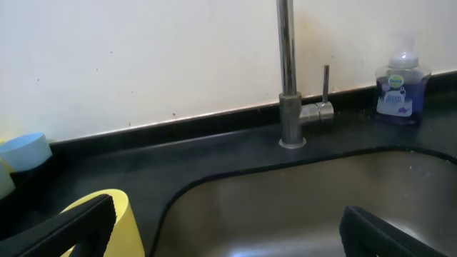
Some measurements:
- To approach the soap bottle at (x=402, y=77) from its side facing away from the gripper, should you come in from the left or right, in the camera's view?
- Right.
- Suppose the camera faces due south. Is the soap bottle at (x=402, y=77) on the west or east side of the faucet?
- West.
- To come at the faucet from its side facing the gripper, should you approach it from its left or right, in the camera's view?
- Left.
